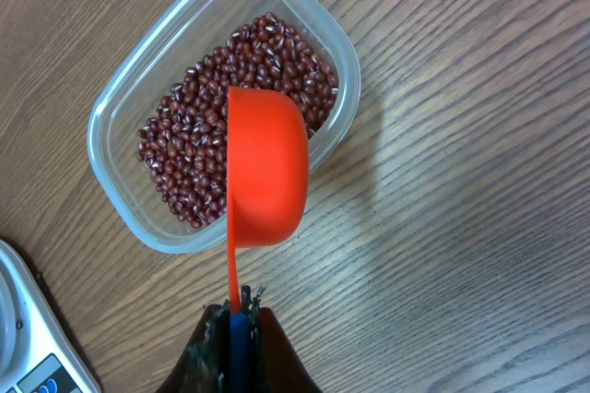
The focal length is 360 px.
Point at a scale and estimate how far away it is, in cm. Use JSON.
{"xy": [38, 364], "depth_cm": 32.8}
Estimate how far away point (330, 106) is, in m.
0.20
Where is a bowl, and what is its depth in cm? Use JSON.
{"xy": [193, 27], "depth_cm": 20.4}
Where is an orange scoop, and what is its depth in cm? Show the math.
Pixel: (267, 140)
Opposite edges: (227, 200), (305, 200)
Apparent span = 305 − 227 = 78 px
Real span ≈ 2.7 cm
Depth = focal length × real span ÷ apparent span = 360 × 2.7 ÷ 78 = 12.5 cm
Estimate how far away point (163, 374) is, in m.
0.30
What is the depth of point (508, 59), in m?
0.20
